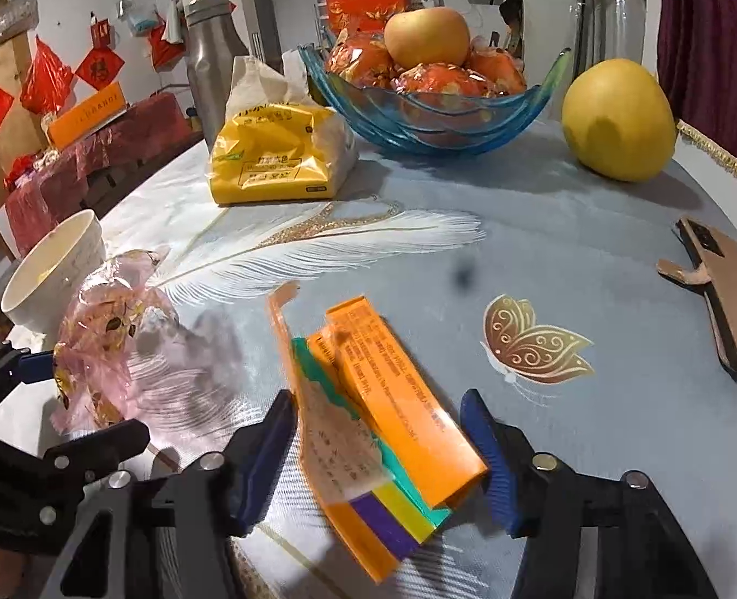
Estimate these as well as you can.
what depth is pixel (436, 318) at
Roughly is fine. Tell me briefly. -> About 17 centimeters from the camera.
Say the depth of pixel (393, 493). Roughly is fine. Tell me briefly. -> 11 centimeters or so.
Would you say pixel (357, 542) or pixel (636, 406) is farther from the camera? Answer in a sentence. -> Pixel (636, 406) sits farther back.
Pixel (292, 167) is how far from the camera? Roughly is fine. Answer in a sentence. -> It's roughly 26 centimeters from the lens.
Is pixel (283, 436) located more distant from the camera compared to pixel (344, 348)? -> No
